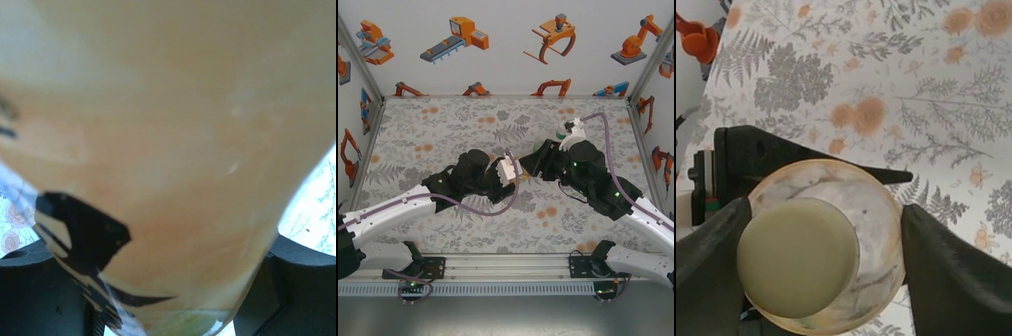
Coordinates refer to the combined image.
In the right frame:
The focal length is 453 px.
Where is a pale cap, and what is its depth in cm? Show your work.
Pixel: (797, 258)
Endpoints: (743, 286), (853, 231)
Apparent span = sqrt((853 - 743)^2 + (286 - 231)^2) = 123 px
Actual span: about 3.1 cm
Depth = focal length * actual span / apparent span = 453 * 3.1 / 123 = 11.4 cm
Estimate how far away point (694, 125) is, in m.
0.848
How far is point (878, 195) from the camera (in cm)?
15.0
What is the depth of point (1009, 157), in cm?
41.3
